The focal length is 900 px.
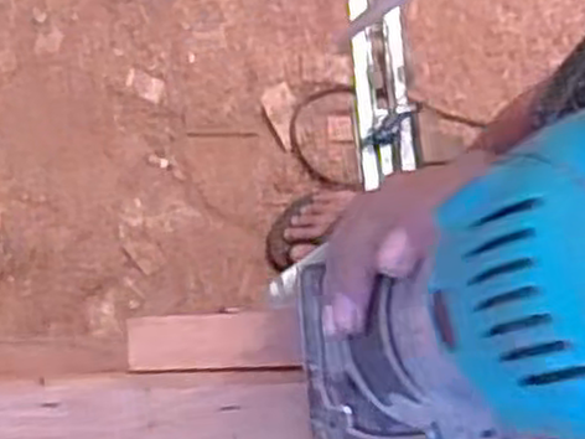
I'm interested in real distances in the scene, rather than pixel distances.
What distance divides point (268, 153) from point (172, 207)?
159 mm

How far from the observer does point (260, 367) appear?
15.46 inches

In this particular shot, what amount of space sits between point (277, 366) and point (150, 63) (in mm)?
976

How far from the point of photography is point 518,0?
4.690ft

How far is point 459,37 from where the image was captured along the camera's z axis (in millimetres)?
1388

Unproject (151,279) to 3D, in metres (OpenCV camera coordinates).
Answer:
(-0.199, 0.085, 1.255)

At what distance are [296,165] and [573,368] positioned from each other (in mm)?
1118

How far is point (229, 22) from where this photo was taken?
1.336 m

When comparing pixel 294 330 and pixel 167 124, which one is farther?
pixel 167 124

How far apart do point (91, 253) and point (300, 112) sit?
36.3 cm

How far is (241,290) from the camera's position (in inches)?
50.04

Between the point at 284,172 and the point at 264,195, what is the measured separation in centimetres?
4.3

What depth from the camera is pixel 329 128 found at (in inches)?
50.82

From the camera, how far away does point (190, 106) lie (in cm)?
129.1

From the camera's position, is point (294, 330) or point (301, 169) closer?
point (294, 330)

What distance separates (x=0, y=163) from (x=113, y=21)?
268 millimetres

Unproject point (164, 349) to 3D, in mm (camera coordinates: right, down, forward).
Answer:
(-56, 56, 388)

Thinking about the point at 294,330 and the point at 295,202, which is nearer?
the point at 294,330

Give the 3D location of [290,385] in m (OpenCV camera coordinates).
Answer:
(-0.001, 0.071, 0.393)

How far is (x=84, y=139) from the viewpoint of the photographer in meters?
1.270

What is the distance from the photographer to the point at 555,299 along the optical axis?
7.55 inches
